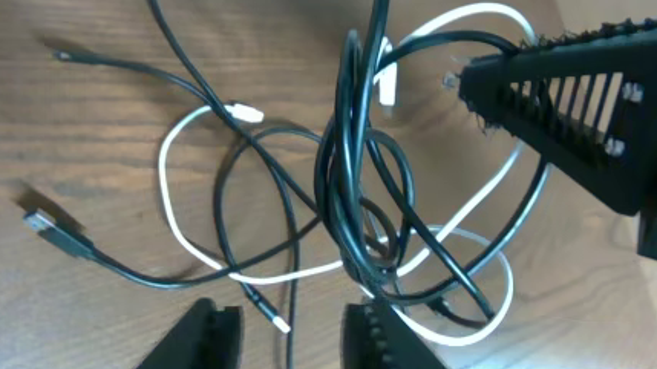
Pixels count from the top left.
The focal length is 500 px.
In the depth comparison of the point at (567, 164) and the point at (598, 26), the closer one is the point at (567, 164).
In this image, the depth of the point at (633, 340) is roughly 78.5cm.
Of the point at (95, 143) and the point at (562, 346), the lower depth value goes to the point at (95, 143).
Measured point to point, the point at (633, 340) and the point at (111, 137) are 80.2cm apart.
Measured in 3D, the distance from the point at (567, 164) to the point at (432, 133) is 35.5cm.
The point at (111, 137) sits 31.0cm from the camera.
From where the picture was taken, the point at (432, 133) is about 54.7cm away.
